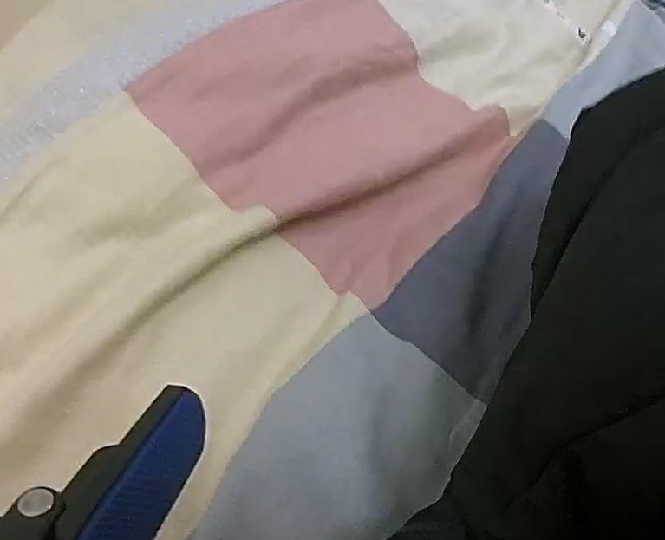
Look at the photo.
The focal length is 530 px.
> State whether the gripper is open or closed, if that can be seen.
It can't be told for certain, because only one finger of the gripper is in view.
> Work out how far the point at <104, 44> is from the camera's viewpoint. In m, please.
0.254 m
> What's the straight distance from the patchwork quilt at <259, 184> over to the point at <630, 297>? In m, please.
0.179 m
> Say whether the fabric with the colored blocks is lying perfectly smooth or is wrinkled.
It is wrinkled, with soft creases running across it.
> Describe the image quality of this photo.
The photo is somewhat soft and grainy, with dim, muted lighting.
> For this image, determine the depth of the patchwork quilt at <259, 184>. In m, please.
0.238 m
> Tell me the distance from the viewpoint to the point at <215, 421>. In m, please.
0.167 m
